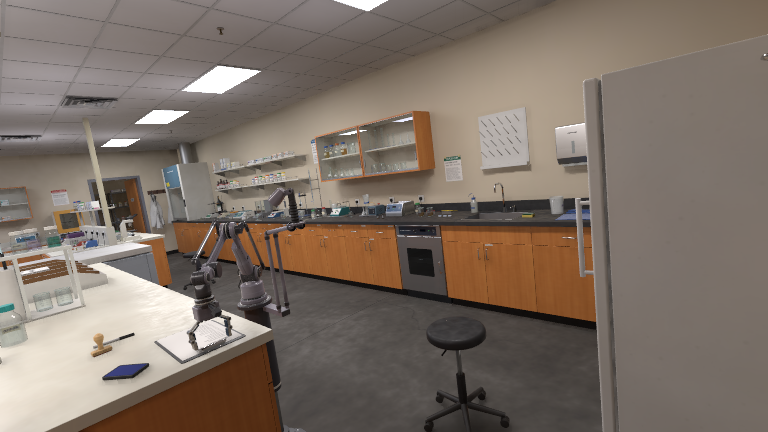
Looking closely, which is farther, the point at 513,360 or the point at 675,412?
the point at 513,360

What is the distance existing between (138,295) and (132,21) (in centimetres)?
193.3

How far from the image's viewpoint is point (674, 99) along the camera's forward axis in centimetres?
123.0

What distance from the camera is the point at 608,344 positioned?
1.506 meters

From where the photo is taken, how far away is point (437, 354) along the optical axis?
284.1 centimetres

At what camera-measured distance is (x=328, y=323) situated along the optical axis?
3719 millimetres

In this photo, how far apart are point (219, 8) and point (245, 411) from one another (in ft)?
8.481

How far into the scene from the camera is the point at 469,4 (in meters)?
3.013

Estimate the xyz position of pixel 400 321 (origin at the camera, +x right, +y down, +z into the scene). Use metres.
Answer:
(0.161, 1.029, 3.543)

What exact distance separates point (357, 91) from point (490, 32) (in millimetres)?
1954

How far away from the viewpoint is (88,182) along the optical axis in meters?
8.370

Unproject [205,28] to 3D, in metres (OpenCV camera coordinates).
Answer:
(-1.397, -1.467, 2.841)

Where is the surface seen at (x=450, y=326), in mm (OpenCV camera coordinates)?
(373, 620, 2039)

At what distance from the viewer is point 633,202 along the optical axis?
1360 millimetres

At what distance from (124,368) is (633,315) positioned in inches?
73.02

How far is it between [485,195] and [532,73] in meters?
1.268

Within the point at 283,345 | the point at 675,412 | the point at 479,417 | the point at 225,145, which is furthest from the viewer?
the point at 225,145

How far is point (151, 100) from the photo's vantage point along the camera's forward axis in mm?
4687

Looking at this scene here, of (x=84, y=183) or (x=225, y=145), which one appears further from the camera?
(x=84, y=183)

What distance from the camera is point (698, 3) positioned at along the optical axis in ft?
8.447

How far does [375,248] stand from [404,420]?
2355 millimetres

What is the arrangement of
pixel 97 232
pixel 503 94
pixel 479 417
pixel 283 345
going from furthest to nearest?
pixel 97 232
pixel 503 94
pixel 283 345
pixel 479 417

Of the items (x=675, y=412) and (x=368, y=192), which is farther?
(x=368, y=192)
